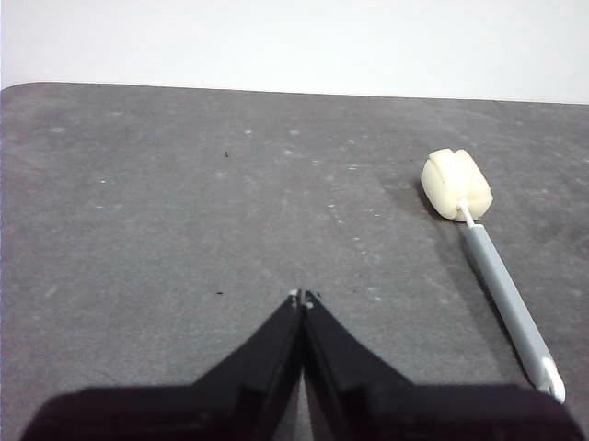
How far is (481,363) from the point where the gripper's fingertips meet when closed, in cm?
19.0

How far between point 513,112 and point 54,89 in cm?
76.9

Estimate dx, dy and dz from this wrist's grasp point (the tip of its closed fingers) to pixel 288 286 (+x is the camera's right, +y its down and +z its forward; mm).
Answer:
(-10, 23, 184)

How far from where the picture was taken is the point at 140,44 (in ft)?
2.195

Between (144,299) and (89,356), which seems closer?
(89,356)

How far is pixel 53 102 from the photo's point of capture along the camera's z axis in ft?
2.016

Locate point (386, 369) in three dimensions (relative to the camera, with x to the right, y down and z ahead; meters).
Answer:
(0.017, 0.030, 0.084)

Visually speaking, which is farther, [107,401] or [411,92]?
[411,92]

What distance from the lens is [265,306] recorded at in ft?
0.974

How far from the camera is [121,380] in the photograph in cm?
23.9

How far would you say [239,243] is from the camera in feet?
1.171

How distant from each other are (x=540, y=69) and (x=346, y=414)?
86.7cm

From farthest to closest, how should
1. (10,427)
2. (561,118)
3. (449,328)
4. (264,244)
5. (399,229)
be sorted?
(561,118)
(399,229)
(264,244)
(449,328)
(10,427)

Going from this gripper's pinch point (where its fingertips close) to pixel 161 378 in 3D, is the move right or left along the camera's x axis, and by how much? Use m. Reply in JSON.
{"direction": "left", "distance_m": 0.080}

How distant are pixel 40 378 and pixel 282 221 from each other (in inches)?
8.72

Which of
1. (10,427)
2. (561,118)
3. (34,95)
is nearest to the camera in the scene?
(10,427)

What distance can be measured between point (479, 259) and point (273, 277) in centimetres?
16.8

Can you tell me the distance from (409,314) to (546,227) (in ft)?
0.720

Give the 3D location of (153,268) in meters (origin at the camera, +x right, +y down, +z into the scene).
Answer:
(-0.114, 0.037, 0.322)

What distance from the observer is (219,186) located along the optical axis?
1.444 feet

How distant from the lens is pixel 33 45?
653 millimetres

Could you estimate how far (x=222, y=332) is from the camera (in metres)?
0.274

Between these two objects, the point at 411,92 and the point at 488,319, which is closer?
the point at 488,319

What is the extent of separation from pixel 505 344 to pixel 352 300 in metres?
0.106

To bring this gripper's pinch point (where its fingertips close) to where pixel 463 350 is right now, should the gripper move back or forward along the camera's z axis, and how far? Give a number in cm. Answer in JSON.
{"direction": "forward", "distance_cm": 14.5}

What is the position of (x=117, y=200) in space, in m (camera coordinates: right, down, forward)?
(-0.176, -0.020, 0.402)

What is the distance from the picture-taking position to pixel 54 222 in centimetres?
36.3
